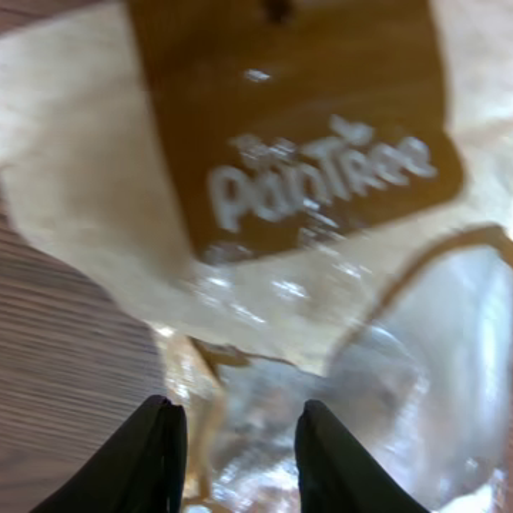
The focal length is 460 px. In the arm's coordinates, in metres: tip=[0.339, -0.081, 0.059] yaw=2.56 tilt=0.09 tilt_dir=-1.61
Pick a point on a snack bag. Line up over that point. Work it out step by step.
Snack bag: pixel (265, 156)
Going straight down, the gripper lands at: (243, 296)
Offset right in the image ≈ 0.006 m
Offset up in the image ≈ 0.046 m
Image right, in the arm's axes = (cos(yaw), sin(yaw)) = (cos(2.56), sin(2.56)) = (-0.836, 0.549)
Image up, in the arm's axes = (-sin(yaw), cos(yaw)) = (-0.549, -0.836)
Move = offset right × image right + offset up × image up = 0.006 × (-0.836, 0.549) + 0.046 × (-0.549, -0.836) = (-0.030, -0.035) m
New position = tip + move = (0.339, -0.081) + (-0.030, -0.035) = (0.309, -0.116) m
Distance to move = √((-0.030)² + (-0.035)²) = 0.046 m
Lined up to begin with (within 0.02 m)? 0.046 ≥ 0.02, so no
